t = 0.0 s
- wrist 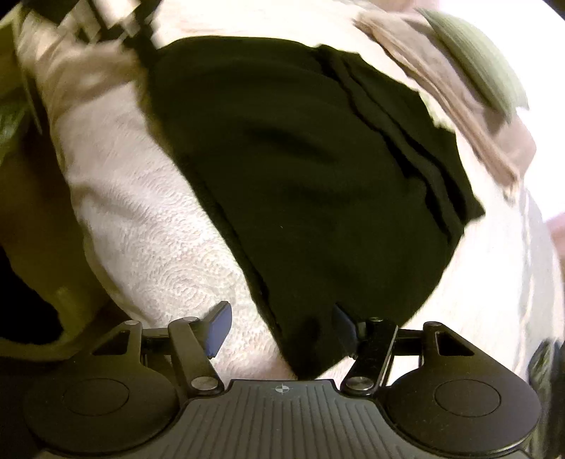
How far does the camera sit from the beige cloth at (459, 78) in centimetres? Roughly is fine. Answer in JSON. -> {"estimate_cm": 47}
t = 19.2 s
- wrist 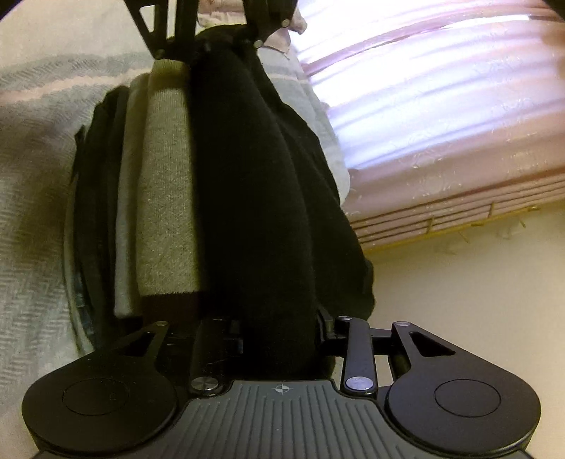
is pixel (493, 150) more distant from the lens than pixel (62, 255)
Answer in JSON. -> {"estimate": true}
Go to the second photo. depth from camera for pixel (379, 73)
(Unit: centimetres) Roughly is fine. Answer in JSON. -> {"estimate_cm": 133}
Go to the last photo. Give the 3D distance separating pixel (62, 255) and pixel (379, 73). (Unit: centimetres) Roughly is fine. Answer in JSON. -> {"estimate_cm": 181}
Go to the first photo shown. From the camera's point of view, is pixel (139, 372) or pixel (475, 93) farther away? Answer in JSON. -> {"estimate": "pixel (475, 93)"}
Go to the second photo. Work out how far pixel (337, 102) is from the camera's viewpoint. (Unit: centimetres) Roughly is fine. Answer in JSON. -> {"estimate_cm": 154}
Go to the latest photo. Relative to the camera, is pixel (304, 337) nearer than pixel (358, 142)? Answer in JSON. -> {"estimate": true}
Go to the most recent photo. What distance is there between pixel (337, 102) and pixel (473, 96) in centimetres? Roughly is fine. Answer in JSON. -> {"estimate_cm": 97}
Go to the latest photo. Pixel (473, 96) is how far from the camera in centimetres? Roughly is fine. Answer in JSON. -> {"estimate_cm": 114}
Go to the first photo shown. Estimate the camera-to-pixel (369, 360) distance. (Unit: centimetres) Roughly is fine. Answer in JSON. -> {"estimate_cm": 7}
